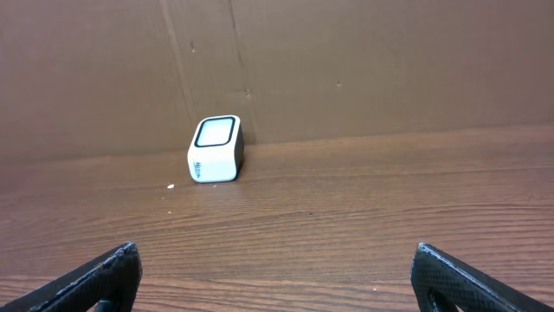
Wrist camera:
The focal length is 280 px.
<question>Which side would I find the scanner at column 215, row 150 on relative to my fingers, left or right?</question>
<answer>left</answer>
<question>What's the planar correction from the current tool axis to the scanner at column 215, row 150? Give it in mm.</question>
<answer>left 109, down 130</answer>
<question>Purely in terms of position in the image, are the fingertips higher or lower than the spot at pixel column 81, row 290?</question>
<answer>higher</answer>
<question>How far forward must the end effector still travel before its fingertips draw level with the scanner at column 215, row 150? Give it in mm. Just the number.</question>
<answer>388</answer>
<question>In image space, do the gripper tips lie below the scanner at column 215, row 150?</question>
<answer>yes</answer>
